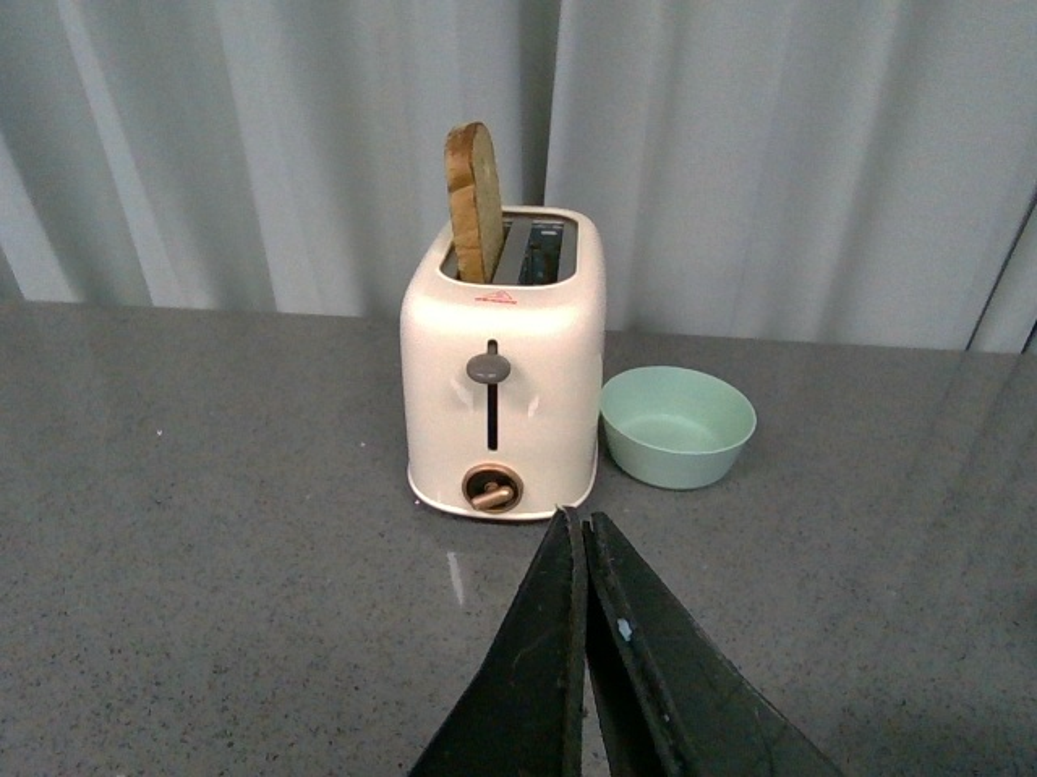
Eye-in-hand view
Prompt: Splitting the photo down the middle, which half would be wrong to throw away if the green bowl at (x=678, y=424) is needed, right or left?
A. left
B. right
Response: B

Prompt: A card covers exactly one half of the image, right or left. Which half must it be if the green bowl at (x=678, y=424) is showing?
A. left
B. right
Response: A

